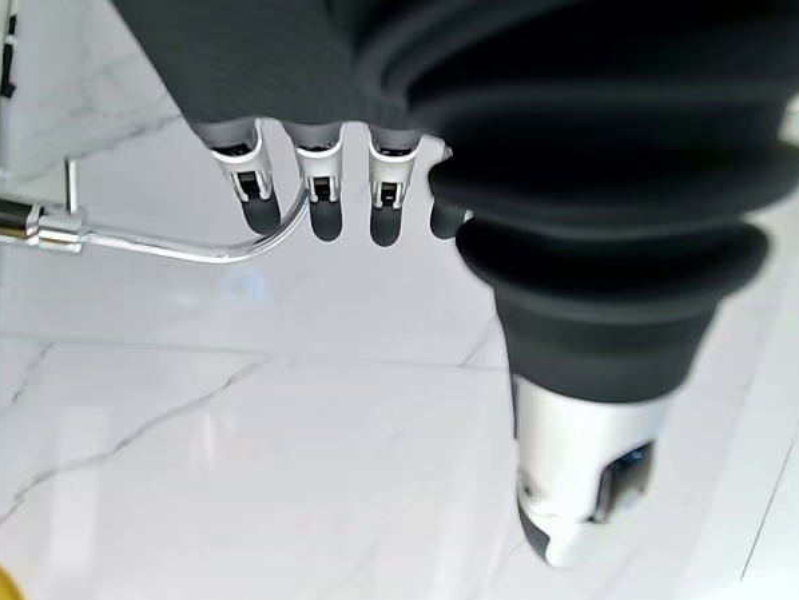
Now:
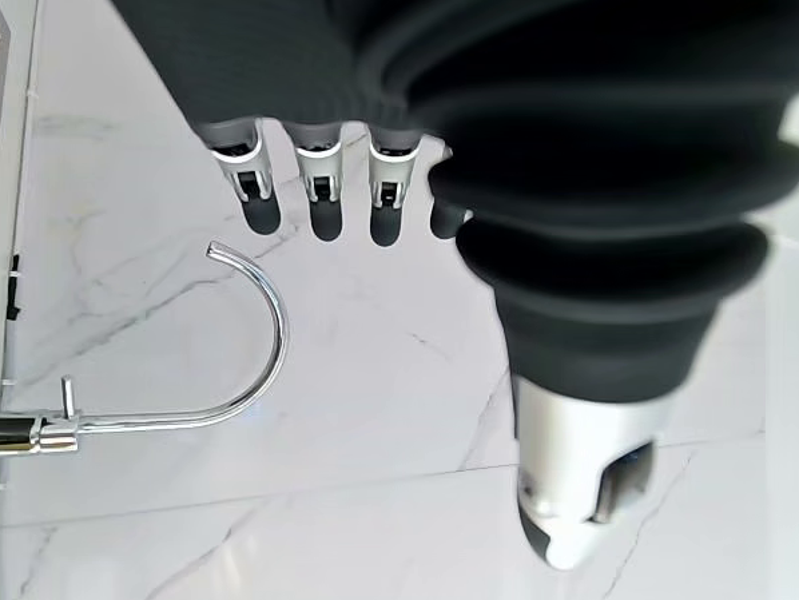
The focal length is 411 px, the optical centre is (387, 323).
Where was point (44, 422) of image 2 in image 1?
[43, 212]
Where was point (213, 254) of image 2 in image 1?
hidden
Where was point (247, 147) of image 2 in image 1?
on the gripper
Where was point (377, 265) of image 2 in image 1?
hidden
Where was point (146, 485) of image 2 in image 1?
[150, 317]
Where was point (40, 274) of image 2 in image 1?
[40, 50]
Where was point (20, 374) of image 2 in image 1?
[15, 167]
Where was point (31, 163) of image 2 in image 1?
out of view
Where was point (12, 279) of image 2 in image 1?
[8, 48]
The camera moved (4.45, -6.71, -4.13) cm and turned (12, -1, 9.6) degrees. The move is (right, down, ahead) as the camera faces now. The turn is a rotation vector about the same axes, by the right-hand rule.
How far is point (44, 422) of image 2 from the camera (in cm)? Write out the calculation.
Match in image 1: (43, 212)
Lens distortion: small
Without the rotation = (43, 212) rotated by (-12, 1, -9.6) degrees = (55, 357)
Parallax in y = 357 - 422 = -65 px
Pixels from centre = 357 - 323 = 34 px
Depth = (focal length × move down - pixels from centre × move ahead) / parallax = (411 × (-6.71) - 34 × (-4.13)) / (-65) = (-2757.81 - (-140.42)) / (-65) = -2617.39 / (-65) = 40.3 cm
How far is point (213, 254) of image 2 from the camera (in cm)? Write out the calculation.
Match in image 1: hidden, so can't triangulate
Depth ≈ 49.1 cm
